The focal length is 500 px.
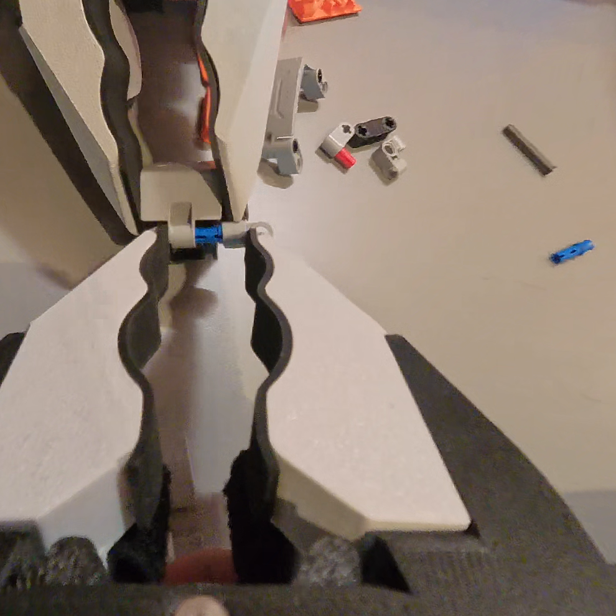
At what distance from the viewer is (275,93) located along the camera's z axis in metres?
0.194

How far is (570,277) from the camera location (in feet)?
0.861

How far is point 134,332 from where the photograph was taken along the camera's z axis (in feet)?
0.305

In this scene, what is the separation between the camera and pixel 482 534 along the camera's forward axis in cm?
6.9

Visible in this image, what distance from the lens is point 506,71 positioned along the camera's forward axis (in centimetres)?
29.2

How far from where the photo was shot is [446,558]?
0.215 ft

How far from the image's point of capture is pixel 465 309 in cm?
22.8

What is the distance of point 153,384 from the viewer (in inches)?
6.24
